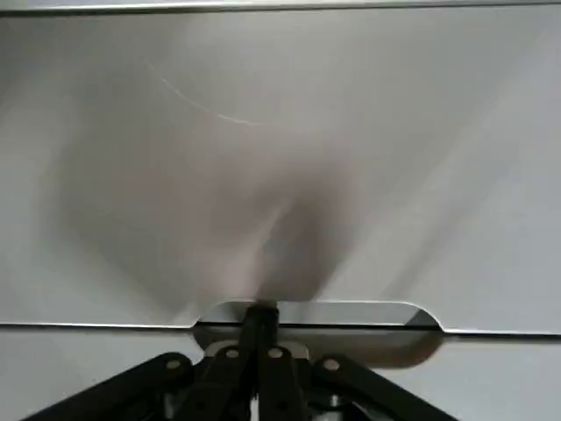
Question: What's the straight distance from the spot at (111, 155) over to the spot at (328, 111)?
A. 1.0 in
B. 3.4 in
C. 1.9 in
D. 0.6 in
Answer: B

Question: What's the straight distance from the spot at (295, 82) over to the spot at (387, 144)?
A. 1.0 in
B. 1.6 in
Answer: B

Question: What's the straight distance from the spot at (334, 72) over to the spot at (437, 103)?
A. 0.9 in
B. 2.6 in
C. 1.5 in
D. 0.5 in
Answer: C

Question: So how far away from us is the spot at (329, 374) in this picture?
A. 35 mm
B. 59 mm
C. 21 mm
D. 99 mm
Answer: D

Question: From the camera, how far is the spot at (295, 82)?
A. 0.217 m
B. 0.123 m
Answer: B

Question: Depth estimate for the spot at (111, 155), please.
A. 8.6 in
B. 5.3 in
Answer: B

